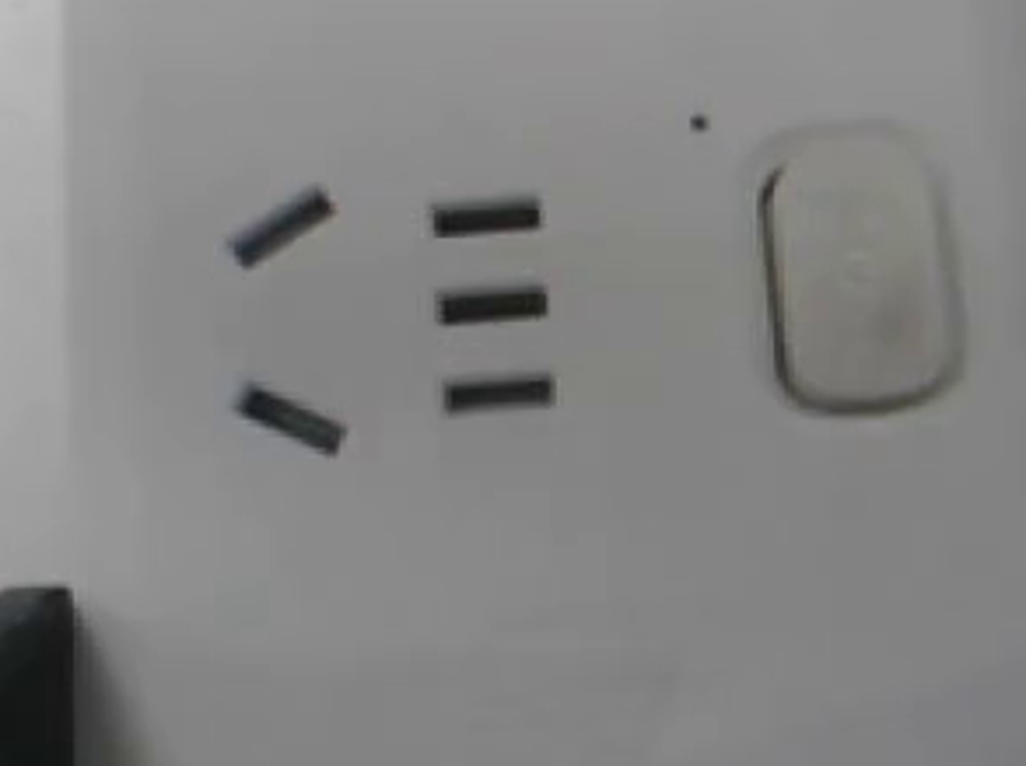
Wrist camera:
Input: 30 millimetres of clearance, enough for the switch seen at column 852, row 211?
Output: Yes.
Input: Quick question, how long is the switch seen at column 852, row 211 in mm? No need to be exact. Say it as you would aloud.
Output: Eighteen millimetres.
